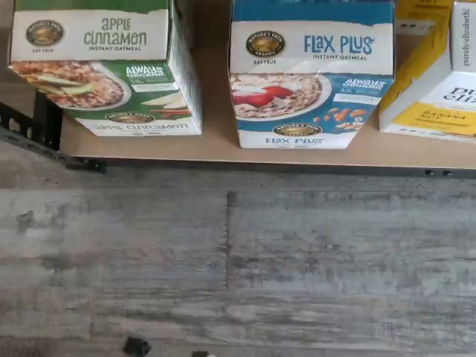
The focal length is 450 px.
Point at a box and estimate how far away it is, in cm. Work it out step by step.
Pixel: (311, 62)
Endpoints: (230, 74), (393, 74)
Span in the image = 393 - 230 = 163 px
Physical span ~ 12.2 cm
Depth = focal length * physical span / span in the image = 450 * 12.2 / 163 = 33.7 cm
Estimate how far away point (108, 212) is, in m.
0.623
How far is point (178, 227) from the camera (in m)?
0.614
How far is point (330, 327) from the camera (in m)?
0.587
